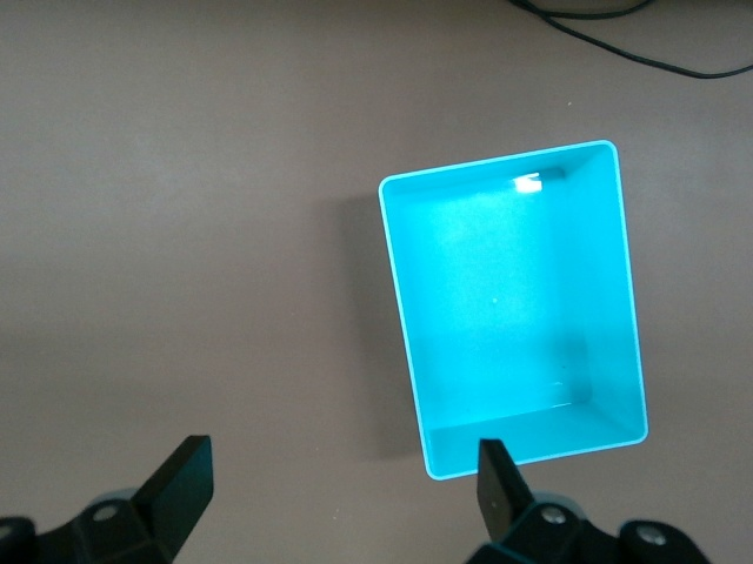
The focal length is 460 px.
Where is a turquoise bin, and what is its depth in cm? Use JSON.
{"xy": [508, 246], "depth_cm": 55.4}
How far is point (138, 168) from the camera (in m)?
0.53
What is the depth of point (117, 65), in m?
0.52
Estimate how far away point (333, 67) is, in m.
0.53
